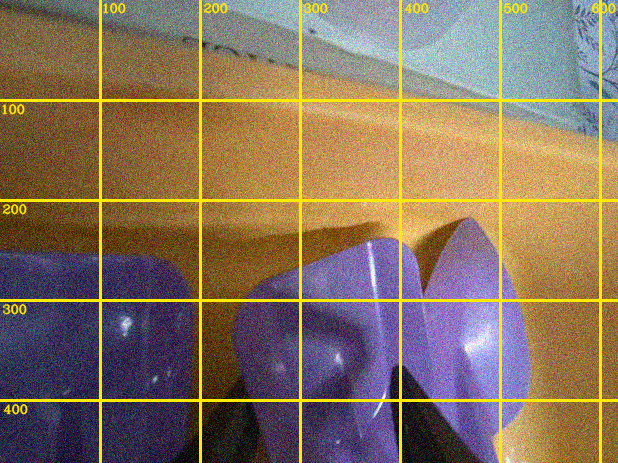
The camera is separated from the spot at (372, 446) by 87 mm.
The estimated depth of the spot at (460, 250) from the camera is 117 mm.
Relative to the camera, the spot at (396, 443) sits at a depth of 86 mm.
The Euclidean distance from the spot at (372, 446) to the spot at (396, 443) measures 8 mm.
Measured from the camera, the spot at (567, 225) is 100 mm away.
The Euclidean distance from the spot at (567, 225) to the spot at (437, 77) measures 78 mm.
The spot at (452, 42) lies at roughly 103 mm from the camera.
